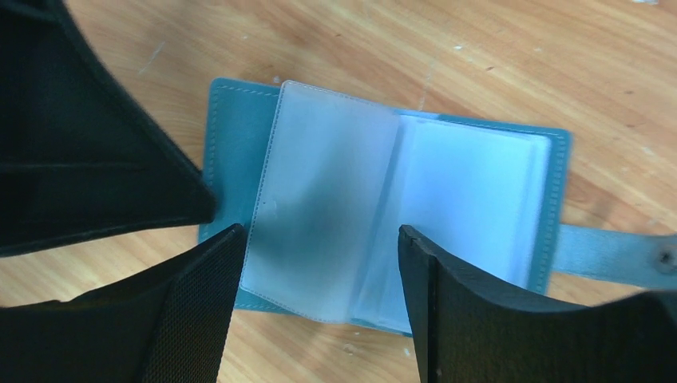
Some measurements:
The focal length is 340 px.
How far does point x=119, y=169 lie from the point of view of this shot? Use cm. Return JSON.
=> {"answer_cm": 11.3}
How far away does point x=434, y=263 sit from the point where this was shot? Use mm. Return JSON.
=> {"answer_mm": 99}
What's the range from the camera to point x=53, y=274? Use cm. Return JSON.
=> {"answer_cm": 19.0}
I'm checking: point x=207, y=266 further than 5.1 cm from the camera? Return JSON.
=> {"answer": true}
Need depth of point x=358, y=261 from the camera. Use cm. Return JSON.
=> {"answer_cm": 15.3}
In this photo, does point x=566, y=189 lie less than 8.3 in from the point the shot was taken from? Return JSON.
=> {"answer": true}
